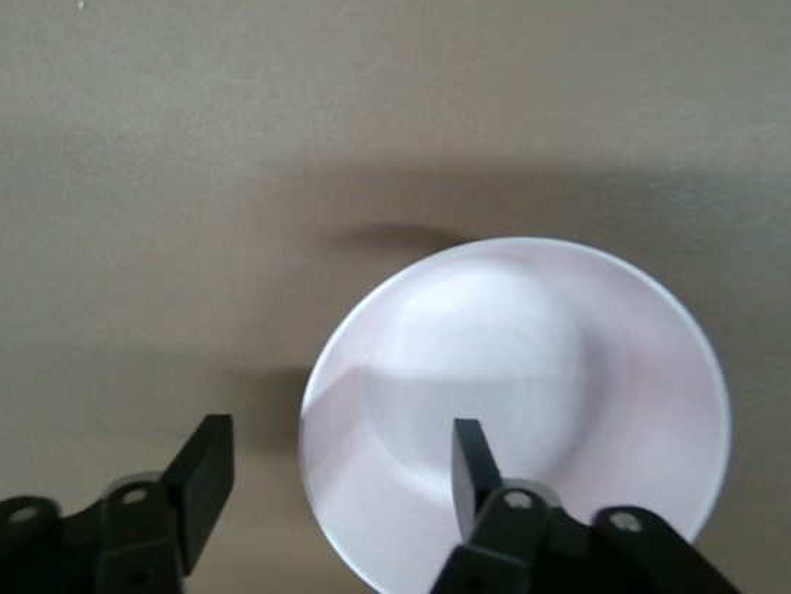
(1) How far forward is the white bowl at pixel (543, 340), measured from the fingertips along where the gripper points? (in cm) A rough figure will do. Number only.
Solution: 3
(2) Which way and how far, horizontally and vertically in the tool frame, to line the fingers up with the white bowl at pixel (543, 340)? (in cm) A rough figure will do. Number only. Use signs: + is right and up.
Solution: [+7, +3]
